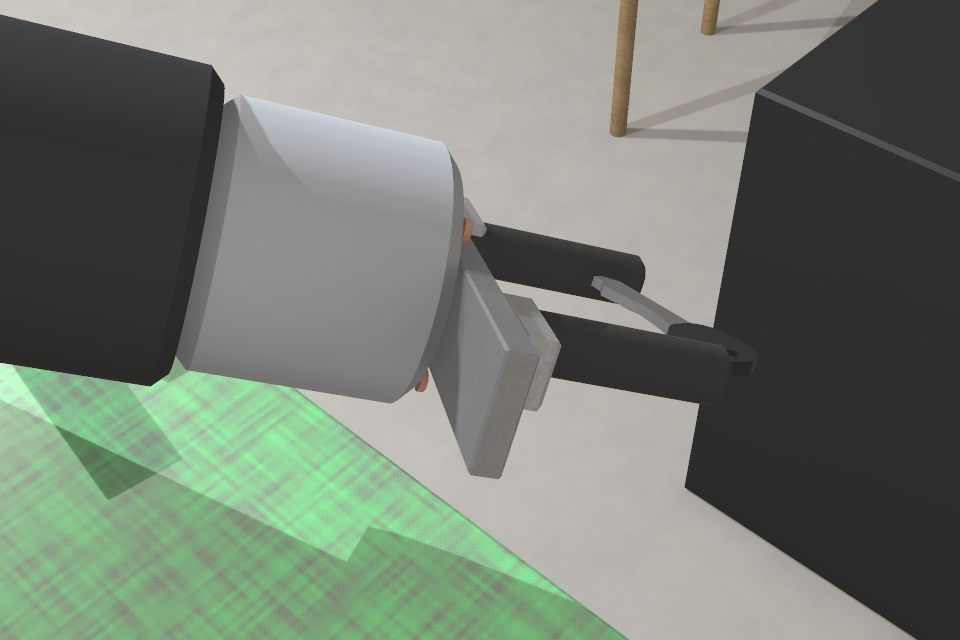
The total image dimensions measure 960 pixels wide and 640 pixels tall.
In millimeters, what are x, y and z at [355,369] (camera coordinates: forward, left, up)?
(224, 24, -9)

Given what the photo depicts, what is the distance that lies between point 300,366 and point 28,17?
2.318 m

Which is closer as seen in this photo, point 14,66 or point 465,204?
point 14,66

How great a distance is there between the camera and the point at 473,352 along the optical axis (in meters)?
0.203

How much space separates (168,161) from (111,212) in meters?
0.013

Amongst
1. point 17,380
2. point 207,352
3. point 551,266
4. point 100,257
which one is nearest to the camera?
point 100,257

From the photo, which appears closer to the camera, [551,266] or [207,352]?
[207,352]

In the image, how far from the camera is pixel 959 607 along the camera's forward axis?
1226mm

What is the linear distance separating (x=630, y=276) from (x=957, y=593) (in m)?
1.083

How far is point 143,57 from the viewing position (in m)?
0.214

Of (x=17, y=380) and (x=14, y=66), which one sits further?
(x=17, y=380)

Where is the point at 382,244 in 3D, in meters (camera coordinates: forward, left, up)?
(0.215, 0.018, 0.014)

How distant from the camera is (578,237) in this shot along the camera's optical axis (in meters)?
1.803

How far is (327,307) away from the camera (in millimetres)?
214

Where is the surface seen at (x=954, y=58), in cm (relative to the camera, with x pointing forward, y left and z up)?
(108.2, -43.7, 24.1)

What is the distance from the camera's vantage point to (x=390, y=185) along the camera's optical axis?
219mm

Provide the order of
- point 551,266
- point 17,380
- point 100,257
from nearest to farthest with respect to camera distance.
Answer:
point 100,257 < point 551,266 < point 17,380

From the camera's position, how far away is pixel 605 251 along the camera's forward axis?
0.280 m

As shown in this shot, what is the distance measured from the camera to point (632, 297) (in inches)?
10.58

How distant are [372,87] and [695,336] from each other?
191.5cm

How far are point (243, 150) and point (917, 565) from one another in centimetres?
117.8

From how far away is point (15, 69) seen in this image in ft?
0.650

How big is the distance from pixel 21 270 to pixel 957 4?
3.742 feet
